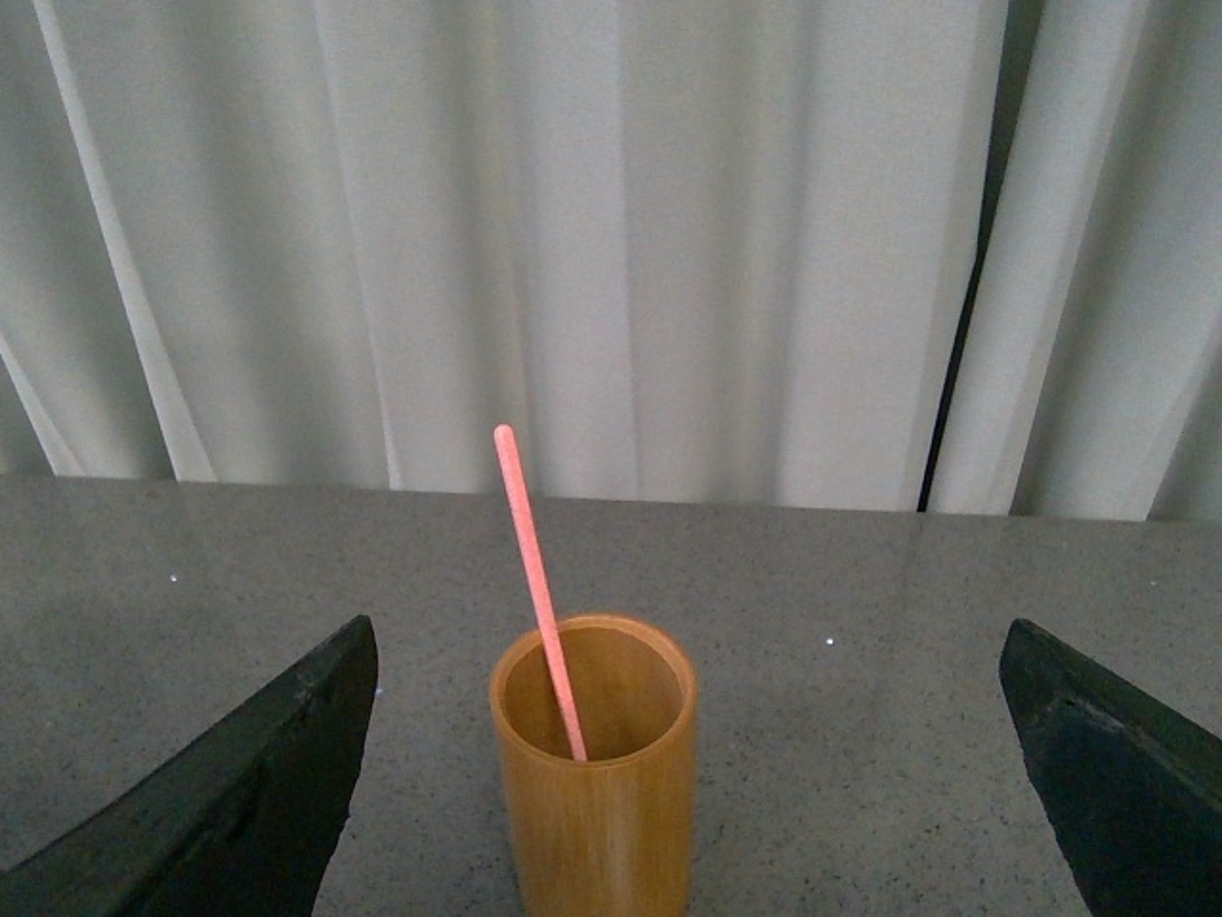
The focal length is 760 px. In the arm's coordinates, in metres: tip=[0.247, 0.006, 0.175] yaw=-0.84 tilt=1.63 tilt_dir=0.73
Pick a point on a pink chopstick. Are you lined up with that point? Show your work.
Pink chopstick: pixel (506, 444)
Going straight down, the gripper lands: below the picture
Offset right in the picture ≈ -0.052 m
Offset up in the picture ≈ 0.197 m
Picture right, in the arm's axes = (cos(yaw), sin(yaw)) = (cos(-0.84), sin(-0.84)) = (0.667, -0.745)
Picture up, in the arm's axes = (-sin(yaw), cos(yaw)) = (0.745, 0.667)
Move = offset right × picture right + offset up × picture up = -0.052 × (0.667, -0.745) + 0.197 × (0.745, 0.667) = (0.112, 0.170) m
Goal = tip + move = (0.247, 0.006) + (0.112, 0.170) = (0.359, 0.176) m
Distance to move = √(0.112² + 0.170²) = 0.204 m
Lined up (within 0.02 m)? 0.204 ≥ 0.02, so no
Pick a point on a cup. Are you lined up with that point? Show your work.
Cup: pixel (600, 826)
Going straight down, the gripper lands: below the picture
Offset right in the picture ≈ -0.016 m
Offset up in the picture ≈ 0.103 m
Picture right, in the arm's axes = (cos(yaw), sin(yaw)) = (cos(-0.84), sin(-0.84)) = (0.667, -0.745)
Picture up, in the arm's axes = (-sin(yaw), cos(yaw)) = (0.745, 0.667)
Move = offset right × picture right + offset up × picture up = -0.016 × (0.667, -0.745) + 0.103 × (0.745, 0.667) = (0.066, 0.081) m
Goal = tip + move = (0.247, 0.006) + (0.066, 0.081) = (0.313, 0.087) m
Distance to move = √(0.066² + 0.081²) = 0.104 m
Lined up (within 0.02 m)? 0.104 ≥ 0.02, so no
